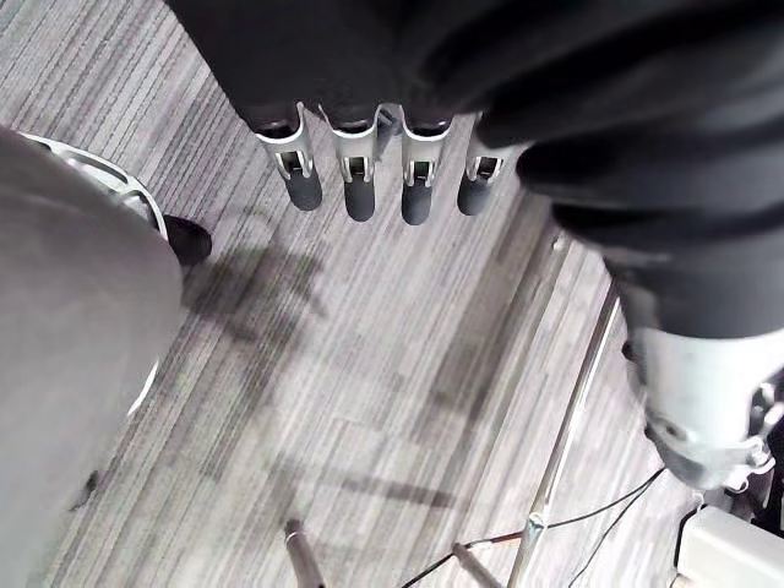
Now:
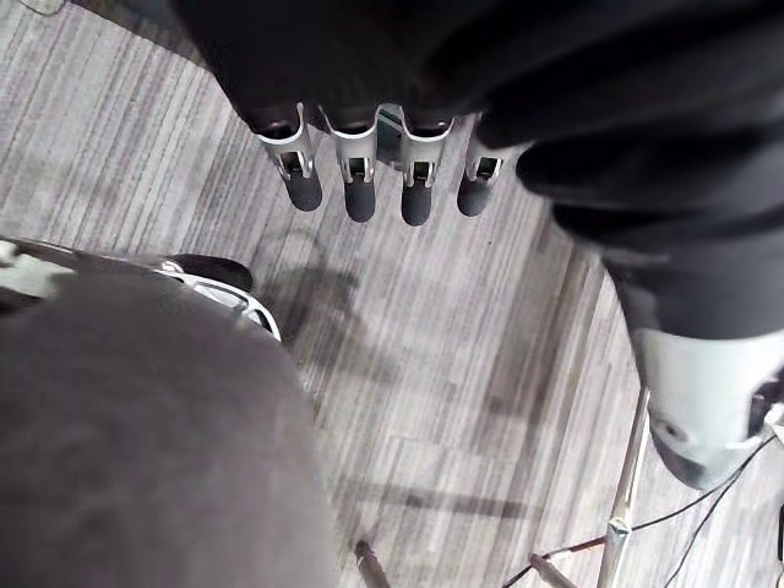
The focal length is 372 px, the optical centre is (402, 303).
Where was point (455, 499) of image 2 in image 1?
[389, 485]
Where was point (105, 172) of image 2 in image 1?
[65, 109]
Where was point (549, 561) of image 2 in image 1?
[470, 550]
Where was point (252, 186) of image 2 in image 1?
[224, 150]
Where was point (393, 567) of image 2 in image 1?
[321, 547]
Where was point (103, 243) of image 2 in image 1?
hidden
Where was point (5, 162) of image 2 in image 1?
out of view
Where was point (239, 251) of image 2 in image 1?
[201, 214]
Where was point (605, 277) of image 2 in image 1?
[555, 291]
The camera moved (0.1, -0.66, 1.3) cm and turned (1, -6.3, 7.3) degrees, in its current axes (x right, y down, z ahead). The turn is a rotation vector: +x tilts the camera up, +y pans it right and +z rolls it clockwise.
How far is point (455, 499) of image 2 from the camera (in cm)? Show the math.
In image 1: (389, 485)
Lens distortion: small
Without the rotation = (389, 485) rotated by (-1, 6.3, -7.3) degrees = (454, 492)
Shift in y = 492 - 499 = -7 px, too small to triangulate
Depth by eye: about 68.6 cm
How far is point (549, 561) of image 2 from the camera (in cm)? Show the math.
In image 1: (470, 550)
Lens distortion: small
Without the rotation = (470, 550) rotated by (-1, 6.3, -7.3) degrees = (547, 554)
Shift in y = 554 - 561 = -7 px, too small to triangulate
Depth by eye: about 76.5 cm
